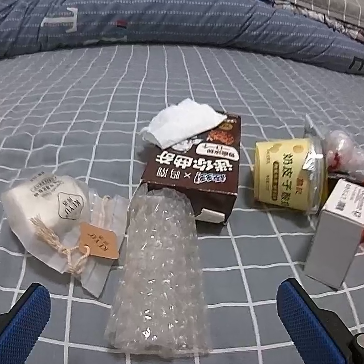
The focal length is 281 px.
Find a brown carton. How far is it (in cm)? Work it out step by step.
Pixel: (197, 174)
Endpoints: (149, 150), (239, 172)
Span in pixels = sqrt((239 - 149)**2 + (172 - 150)**2) = 93 px
True span ~ 9.3 cm
Depth = focal length * true span / span in pixels = 281 * 9.3 / 93 = 28.1 cm
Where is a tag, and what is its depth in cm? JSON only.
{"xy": [99, 242], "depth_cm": 23.2}
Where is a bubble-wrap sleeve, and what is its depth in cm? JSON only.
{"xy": [160, 274], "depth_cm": 20.5}
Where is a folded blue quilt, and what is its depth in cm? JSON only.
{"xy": [146, 10], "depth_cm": 70.0}
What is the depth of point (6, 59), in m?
0.758
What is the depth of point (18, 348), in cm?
8.0
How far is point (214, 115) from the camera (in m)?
0.321
